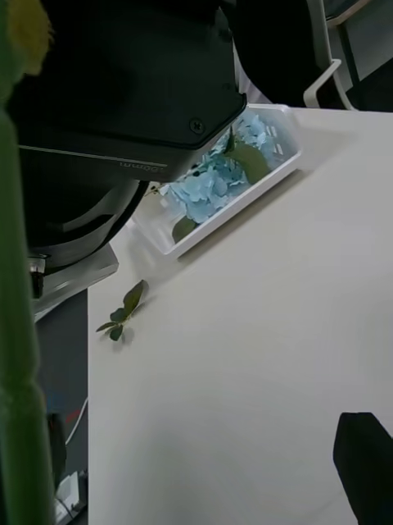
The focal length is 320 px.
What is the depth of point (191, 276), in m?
0.586
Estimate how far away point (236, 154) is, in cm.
66.6
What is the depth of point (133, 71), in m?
0.083
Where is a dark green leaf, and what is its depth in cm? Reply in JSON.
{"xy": [184, 226], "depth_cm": 69.8}
